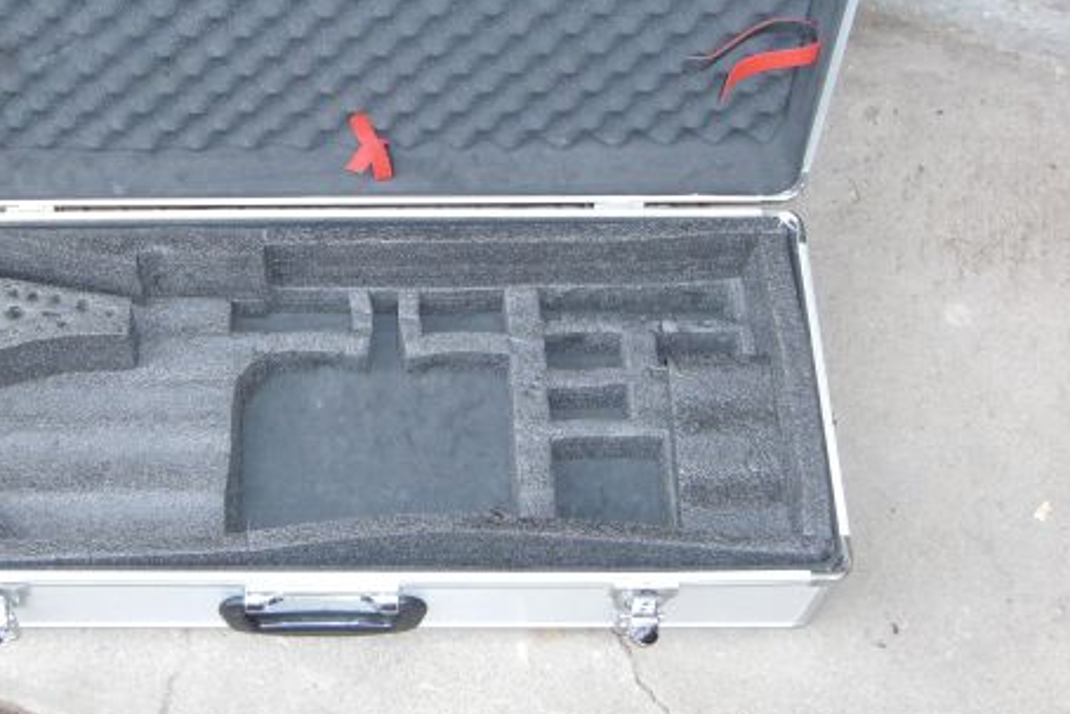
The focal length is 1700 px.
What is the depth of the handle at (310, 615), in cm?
117.2
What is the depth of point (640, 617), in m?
1.145
